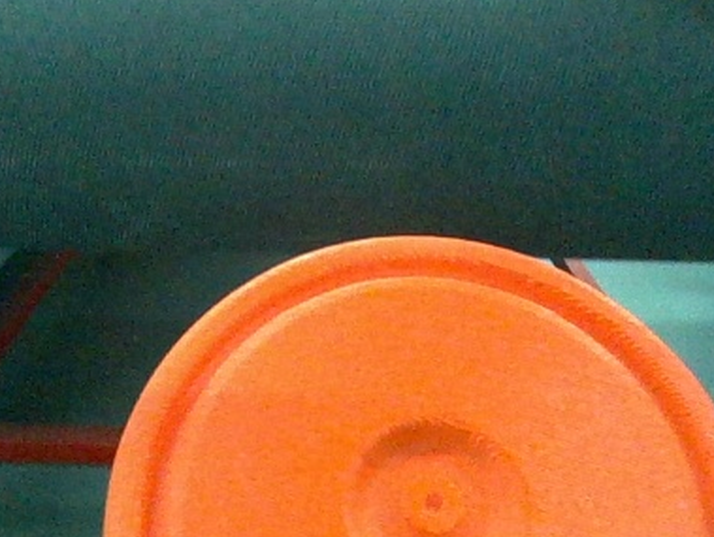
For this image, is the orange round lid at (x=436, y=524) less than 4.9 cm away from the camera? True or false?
false

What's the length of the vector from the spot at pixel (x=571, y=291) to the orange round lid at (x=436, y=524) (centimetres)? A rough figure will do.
approximately 2 cm

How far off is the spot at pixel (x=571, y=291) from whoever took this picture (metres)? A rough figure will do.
approximately 0.07 m

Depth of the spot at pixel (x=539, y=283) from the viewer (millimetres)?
approximately 66 mm

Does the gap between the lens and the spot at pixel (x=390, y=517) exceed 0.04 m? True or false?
true

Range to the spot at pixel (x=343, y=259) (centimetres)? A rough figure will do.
approximately 7 cm

